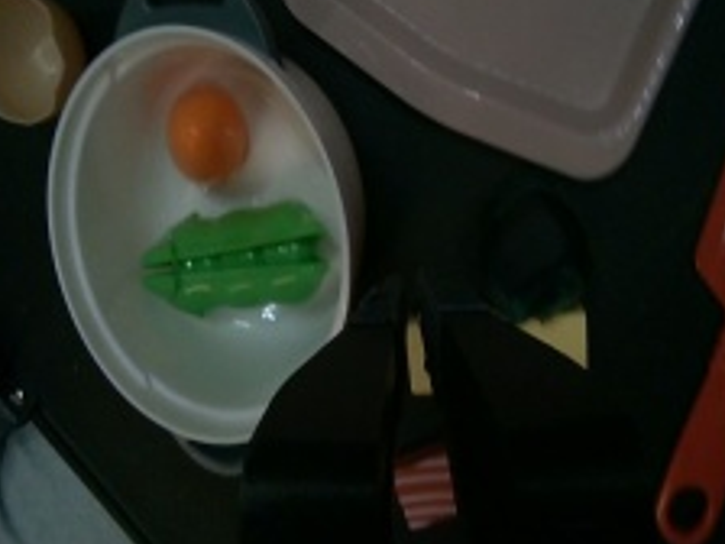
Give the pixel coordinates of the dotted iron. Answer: dotted iron not visible
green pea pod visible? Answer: yes
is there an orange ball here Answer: yes
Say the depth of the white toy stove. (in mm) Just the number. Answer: not in the image
